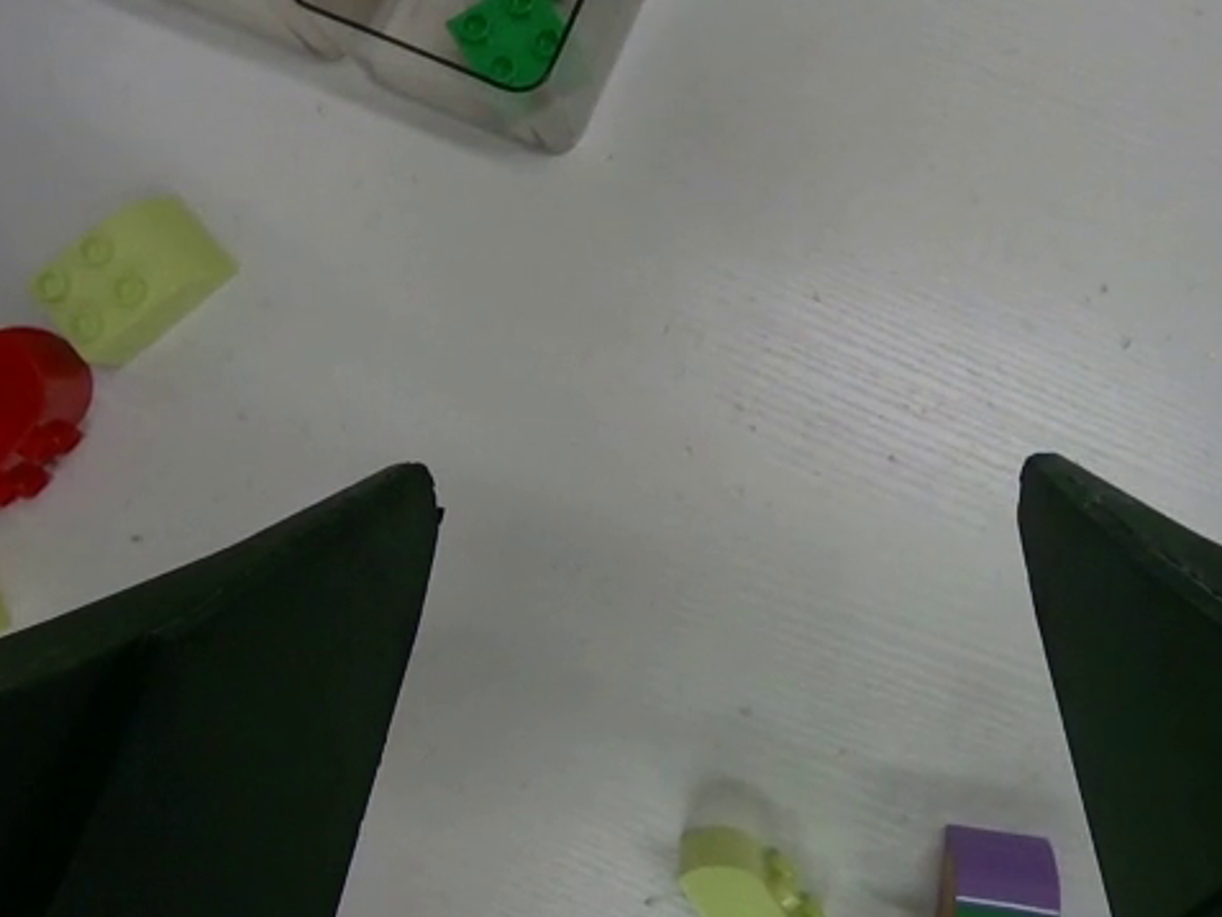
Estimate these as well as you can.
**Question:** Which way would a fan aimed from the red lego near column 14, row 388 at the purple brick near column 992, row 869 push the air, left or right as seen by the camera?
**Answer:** right

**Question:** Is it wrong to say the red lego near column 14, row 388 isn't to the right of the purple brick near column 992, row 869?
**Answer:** no

